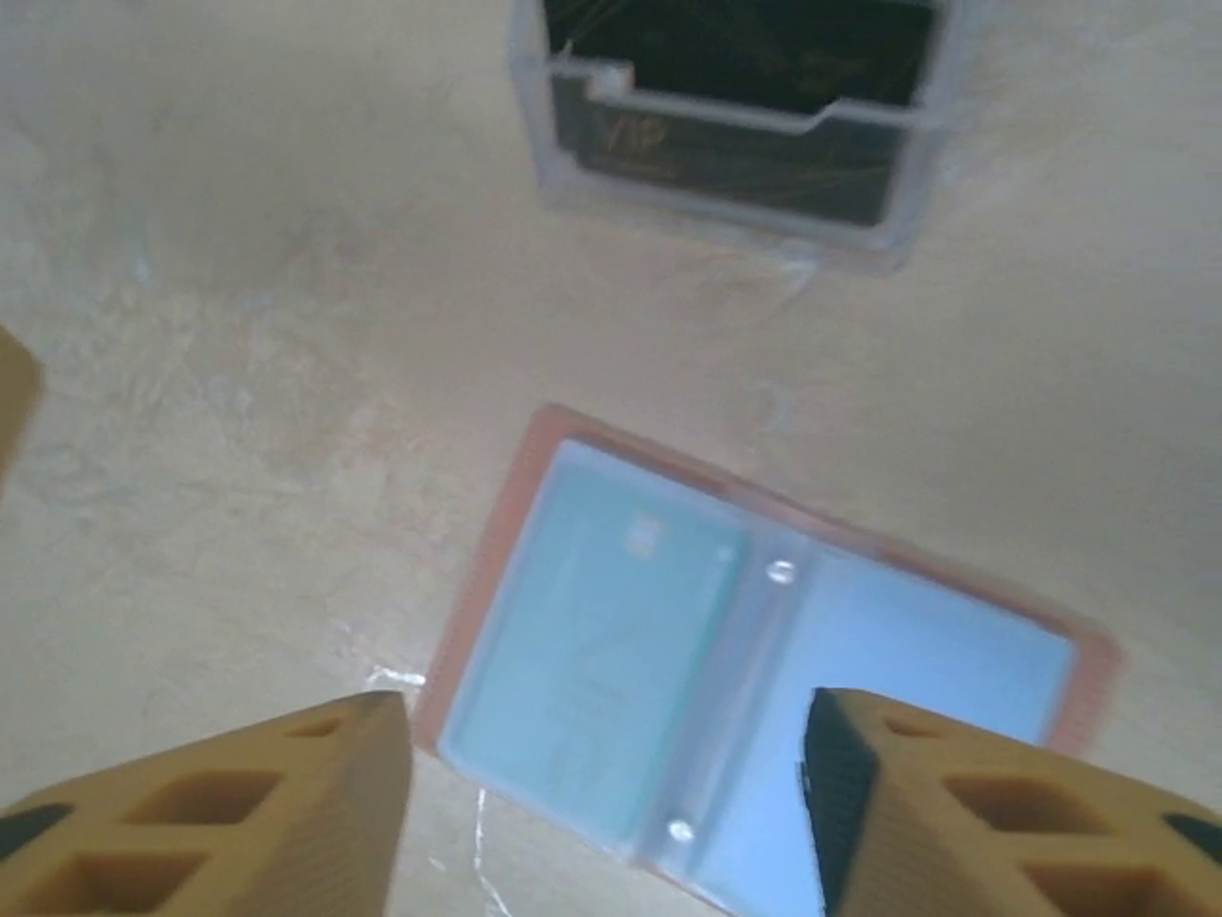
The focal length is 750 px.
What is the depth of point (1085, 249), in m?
0.19
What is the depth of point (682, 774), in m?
0.20
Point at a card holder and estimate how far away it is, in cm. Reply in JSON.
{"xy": [655, 616], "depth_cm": 19.8}
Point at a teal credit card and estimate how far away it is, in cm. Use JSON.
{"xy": [625, 564], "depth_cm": 20.1}
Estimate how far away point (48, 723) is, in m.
0.25
